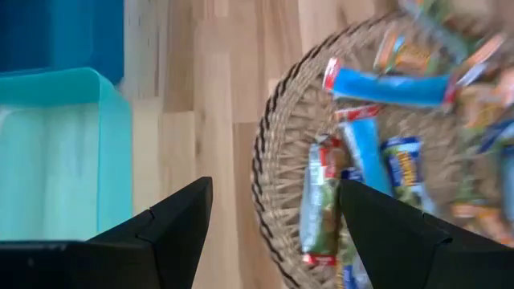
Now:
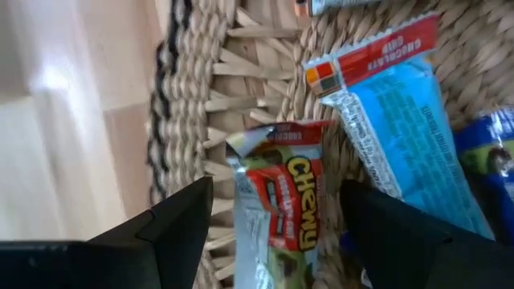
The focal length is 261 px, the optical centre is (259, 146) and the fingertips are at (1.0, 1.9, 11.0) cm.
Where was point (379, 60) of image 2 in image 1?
[359, 115]
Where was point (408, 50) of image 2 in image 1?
[369, 114]
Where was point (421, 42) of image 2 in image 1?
[373, 112]
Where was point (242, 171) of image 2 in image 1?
[315, 149]
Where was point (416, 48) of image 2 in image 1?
[372, 114]
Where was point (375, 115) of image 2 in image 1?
[356, 133]
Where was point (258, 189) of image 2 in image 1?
[321, 156]
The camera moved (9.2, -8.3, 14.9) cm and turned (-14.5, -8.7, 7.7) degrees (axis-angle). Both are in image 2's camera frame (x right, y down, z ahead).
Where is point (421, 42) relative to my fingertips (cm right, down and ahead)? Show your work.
Same point in image 1: (373, 112)
Lens distortion: small, but the shift is too small to rely on once the turn is undone
Depth: about 9.0 cm
Right of the camera: about 5.7 cm
Down from the camera: about -3.7 cm
Offset = (right, down, depth) - fingertips = (5.7, -3.7, 9.0) - (1.0, 1.9, 11.0) = (4.7, -5.6, -2.0) cm
Would closing now pinch that exact spot? no
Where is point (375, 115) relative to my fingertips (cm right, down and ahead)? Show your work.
Same point in image 1: (356, 133)
Lens distortion: small
Corrected for the turn = (356, 133) rotated by (14.5, 8.7, -7.7) degrees = (403, 43)
Disparity in y = 43 - 115 = -72 px
Pixels from centre = 43 - 146 = -103 px
Depth = (focal length * move down - pixels from centre * move ahead) / disparity = (261 * (-8.3) - (-103) * 14.9) / (-72) = (-2166.3 - (-1534.7)) / (-72) = -631.6 / (-72) = 8.8 cm
Right of the camera = (x - centre x) * depth / focal length = (375 - 259) * 8.8 / 261 = 3.9 cm
Down from the camera = (y - centre y) * depth / focal length = (115 - 146) * 8.8 / 261 = -1.0 cm
Offset = (right, down, depth) - fingertips = (3.9, -1.0, 8.8) - (1.0, 1.9, 11.0) = (2.9, -2.9, -2.2) cm
Would closing now pinch that exact spot? no
